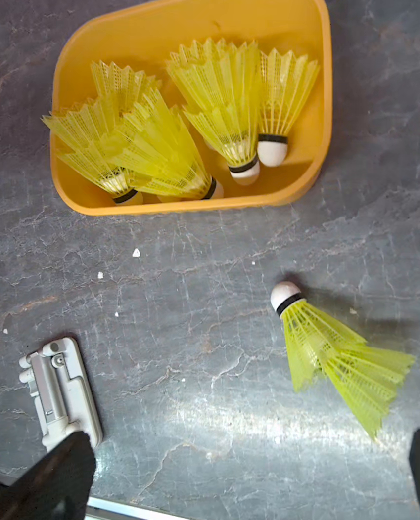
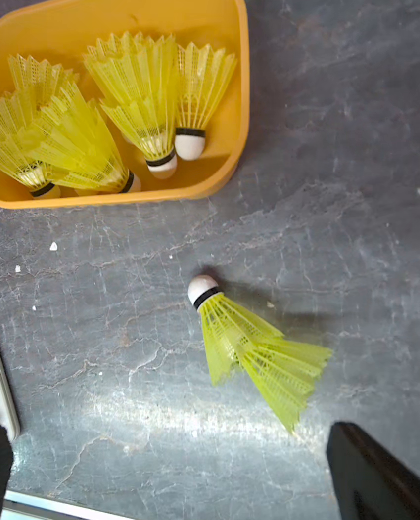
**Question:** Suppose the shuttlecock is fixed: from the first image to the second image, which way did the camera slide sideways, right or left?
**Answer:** right

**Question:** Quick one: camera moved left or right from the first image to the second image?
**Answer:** right

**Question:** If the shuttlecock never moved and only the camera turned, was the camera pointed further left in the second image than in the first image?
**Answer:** no

